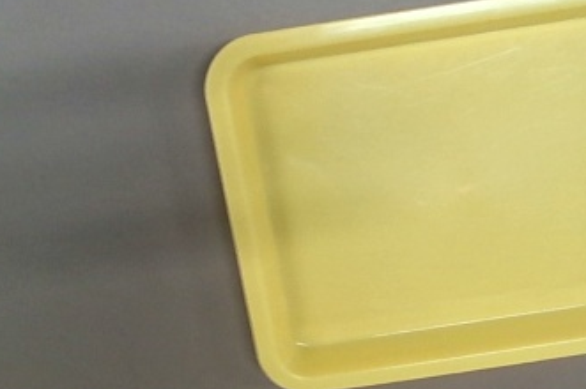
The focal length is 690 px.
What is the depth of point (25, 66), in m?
0.465
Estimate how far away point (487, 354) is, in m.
0.505
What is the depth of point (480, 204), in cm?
49.9
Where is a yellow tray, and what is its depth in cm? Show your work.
Position in the image: (470, 184)
Edges: (452, 5), (508, 363)
Apparent span = sqrt((508 - 452)^2 + (363 - 5)^2) = 362 px
Actual span: about 26.1 cm
Depth = focal length * actual span / apparent span = 690 * 26.1 / 362 = 49.7 cm
